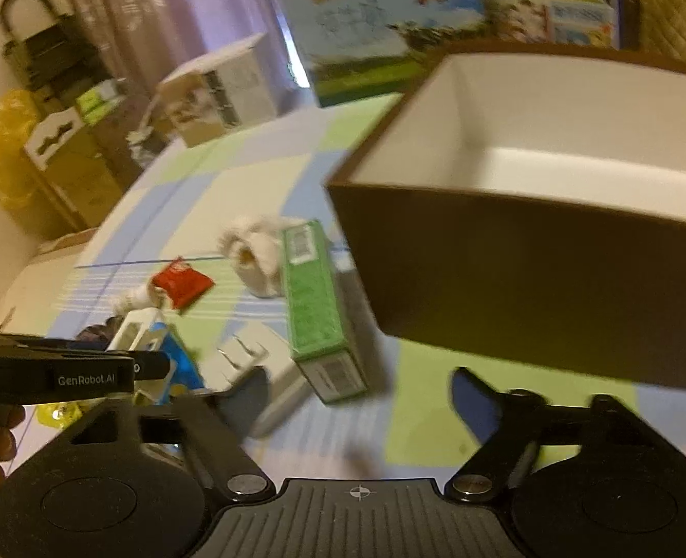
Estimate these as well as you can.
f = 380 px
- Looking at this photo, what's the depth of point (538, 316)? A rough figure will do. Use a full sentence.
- Point (538, 316) appears at a camera distance of 17 cm.
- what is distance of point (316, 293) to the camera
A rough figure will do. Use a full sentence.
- Point (316, 293) is at a depth of 22 cm.
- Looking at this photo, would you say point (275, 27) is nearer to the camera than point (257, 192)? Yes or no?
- no
